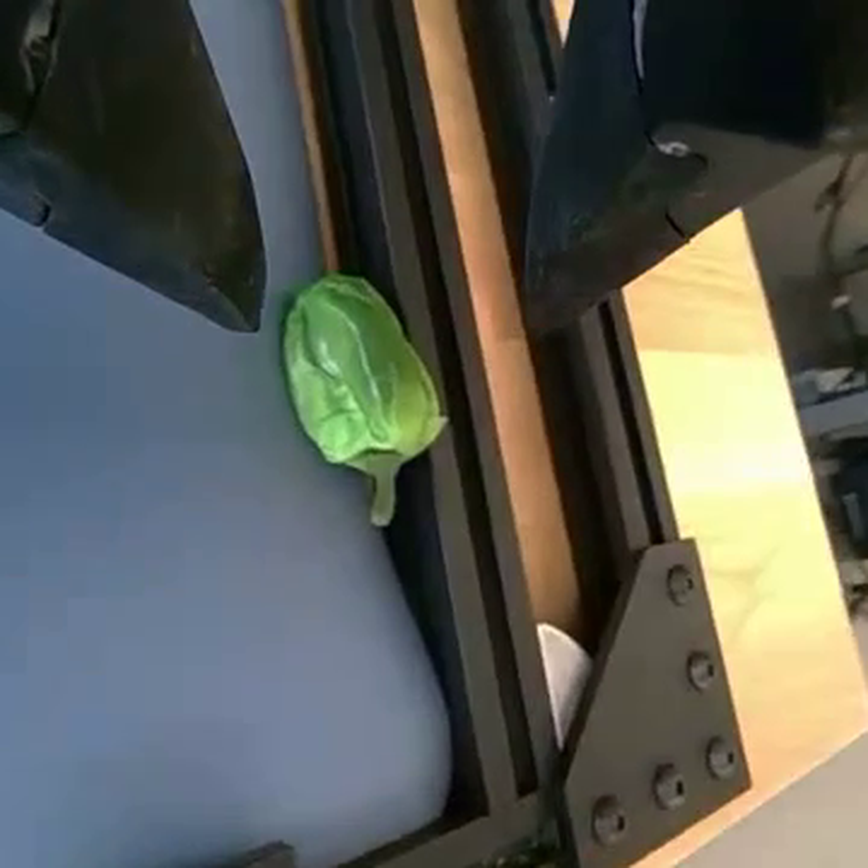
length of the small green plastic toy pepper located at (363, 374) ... 4 cm
